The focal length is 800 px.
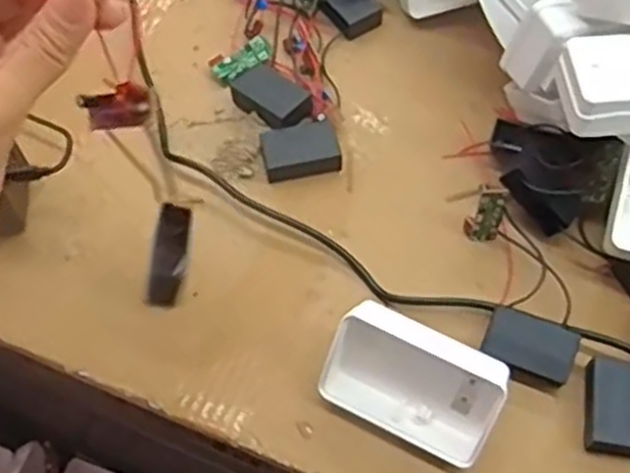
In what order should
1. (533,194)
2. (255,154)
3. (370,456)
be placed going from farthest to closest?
1. (255,154)
2. (533,194)
3. (370,456)

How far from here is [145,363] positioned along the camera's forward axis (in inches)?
17.60

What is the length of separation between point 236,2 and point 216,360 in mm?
266

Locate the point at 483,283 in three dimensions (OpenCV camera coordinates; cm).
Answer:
(10.0, 2.8, 47.1)

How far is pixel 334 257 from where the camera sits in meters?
0.481

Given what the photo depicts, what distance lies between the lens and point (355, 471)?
16.51 inches

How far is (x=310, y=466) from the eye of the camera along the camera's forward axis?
1.379 feet

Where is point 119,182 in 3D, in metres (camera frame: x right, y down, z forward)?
(-0.123, -0.034, 0.506)

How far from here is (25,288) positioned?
0.472 meters

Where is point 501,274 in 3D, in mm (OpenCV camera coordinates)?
(111, 22, 473)

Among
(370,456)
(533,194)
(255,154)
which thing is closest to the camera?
(370,456)

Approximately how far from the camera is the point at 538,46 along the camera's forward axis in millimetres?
463

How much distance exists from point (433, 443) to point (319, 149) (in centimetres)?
19.2

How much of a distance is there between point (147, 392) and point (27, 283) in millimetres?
104

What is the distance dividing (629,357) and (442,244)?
0.400 feet

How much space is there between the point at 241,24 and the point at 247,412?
0.271m

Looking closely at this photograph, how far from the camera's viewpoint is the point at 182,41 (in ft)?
1.835

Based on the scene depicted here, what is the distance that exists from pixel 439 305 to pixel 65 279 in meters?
0.221

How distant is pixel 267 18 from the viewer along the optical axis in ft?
1.843

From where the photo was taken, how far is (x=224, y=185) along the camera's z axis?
50.2 centimetres

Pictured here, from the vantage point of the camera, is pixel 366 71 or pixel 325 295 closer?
pixel 325 295

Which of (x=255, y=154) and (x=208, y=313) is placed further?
(x=255, y=154)
